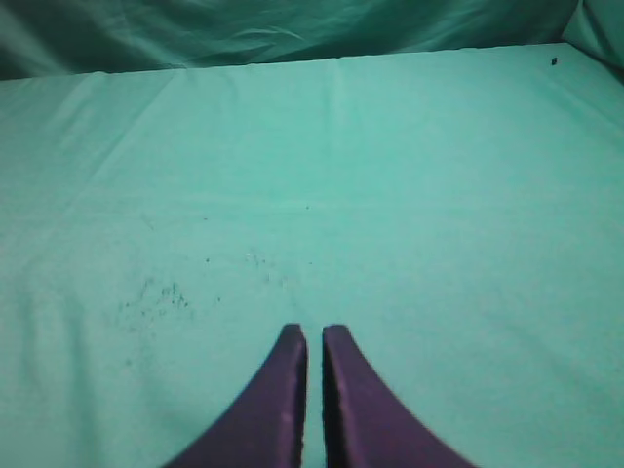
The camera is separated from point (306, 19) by 67.3 centimeters.
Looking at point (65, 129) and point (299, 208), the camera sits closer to point (299, 208).
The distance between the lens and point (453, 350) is 27.3 centimeters.
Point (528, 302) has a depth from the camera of 29.5 centimeters.
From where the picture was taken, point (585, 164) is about 40.6 centimeters away.
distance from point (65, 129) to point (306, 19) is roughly 34.8 centimeters
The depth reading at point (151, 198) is 43.4 centimeters.
